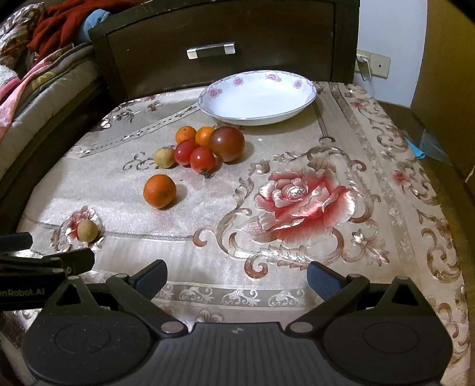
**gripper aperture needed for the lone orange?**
3.7 centimetres

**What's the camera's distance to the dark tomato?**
23.5 centimetres

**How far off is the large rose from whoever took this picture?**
20.7 centimetres

